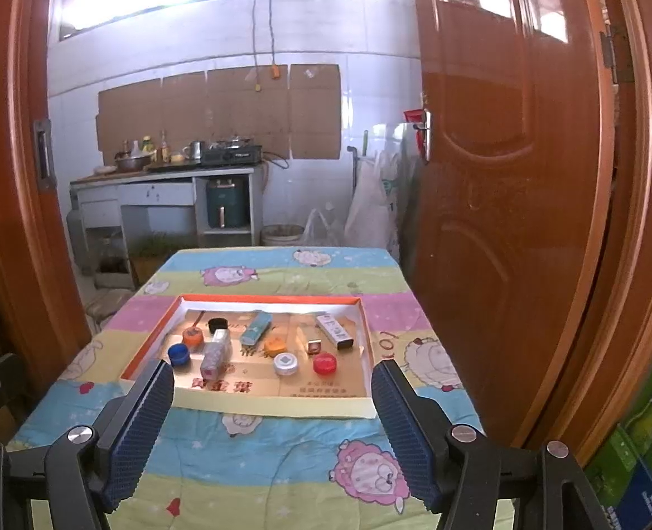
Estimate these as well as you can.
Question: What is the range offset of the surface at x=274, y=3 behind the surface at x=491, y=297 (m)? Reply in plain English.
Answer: The gap is 1.07 m.

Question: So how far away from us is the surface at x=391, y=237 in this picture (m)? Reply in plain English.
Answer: 1.69 m.

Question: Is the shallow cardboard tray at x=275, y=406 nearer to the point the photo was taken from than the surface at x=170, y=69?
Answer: Yes.

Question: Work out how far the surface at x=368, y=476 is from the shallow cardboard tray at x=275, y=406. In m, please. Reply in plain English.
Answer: Around 0.12 m.

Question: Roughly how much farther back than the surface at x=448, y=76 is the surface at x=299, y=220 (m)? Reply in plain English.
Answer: It's 1.46 m deeper.

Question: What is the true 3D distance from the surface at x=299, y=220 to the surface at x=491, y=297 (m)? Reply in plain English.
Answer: About 1.72 m, straight-line.

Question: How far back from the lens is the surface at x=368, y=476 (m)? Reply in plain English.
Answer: Roughly 0.28 m.

